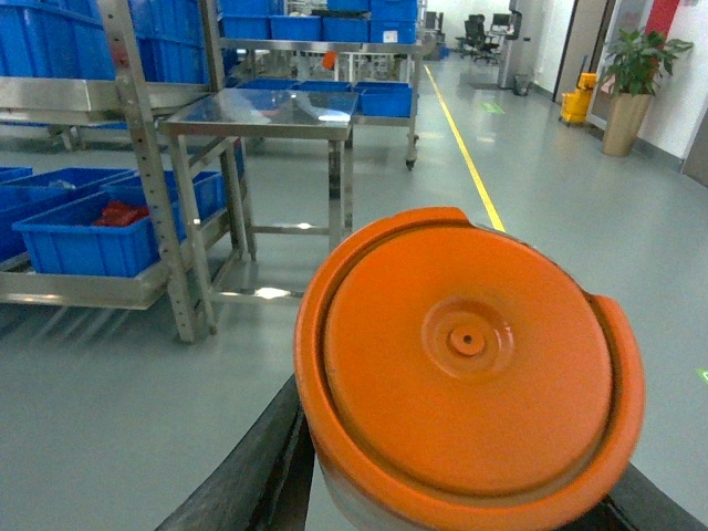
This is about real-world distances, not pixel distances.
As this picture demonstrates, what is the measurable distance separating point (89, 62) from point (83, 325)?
0.992 meters

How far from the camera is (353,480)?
0.062 metres

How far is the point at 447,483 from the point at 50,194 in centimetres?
202.6

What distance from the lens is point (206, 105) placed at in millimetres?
1463

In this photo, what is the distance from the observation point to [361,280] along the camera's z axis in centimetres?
6.7

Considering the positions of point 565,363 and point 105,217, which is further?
point 105,217

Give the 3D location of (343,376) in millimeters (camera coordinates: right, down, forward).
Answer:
(-3, 15, 64)

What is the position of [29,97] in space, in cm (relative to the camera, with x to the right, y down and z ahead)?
(-77.2, -41.3, 102.4)

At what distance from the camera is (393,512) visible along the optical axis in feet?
0.198

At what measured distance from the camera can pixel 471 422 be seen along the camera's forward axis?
2.51 inches

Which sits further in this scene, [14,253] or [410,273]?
[14,253]

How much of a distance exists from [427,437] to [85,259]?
1495 millimetres

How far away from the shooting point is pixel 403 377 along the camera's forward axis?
65mm

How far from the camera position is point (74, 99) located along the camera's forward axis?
1022mm

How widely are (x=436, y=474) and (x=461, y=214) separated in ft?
0.129

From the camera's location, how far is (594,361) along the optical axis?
6.5 centimetres

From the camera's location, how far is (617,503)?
6.2 cm

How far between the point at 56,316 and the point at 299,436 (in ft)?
6.746

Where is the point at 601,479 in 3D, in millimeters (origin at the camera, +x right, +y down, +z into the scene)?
(33, 28, 61)

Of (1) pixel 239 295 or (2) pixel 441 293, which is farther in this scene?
(1) pixel 239 295

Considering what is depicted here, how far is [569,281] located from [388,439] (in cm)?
3.6
